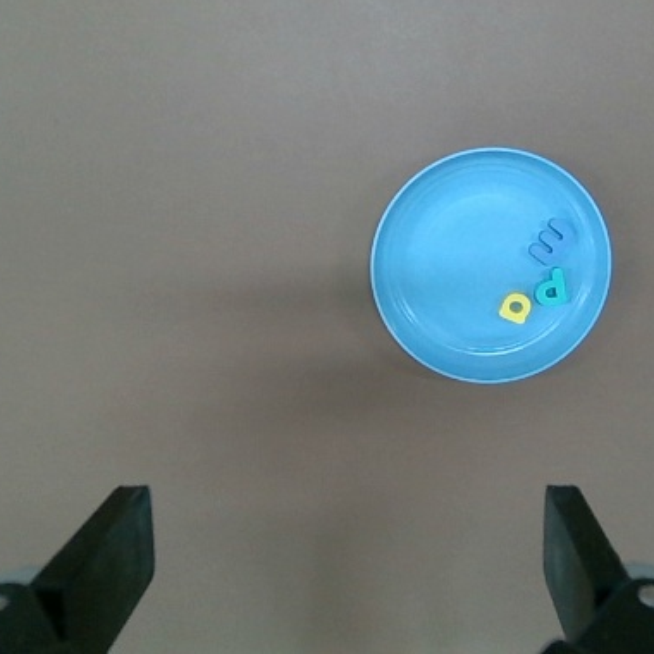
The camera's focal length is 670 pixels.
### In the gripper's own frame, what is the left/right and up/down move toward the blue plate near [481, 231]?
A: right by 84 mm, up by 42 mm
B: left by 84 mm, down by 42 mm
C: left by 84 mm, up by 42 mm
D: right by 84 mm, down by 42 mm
A

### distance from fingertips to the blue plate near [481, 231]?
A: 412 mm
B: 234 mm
A

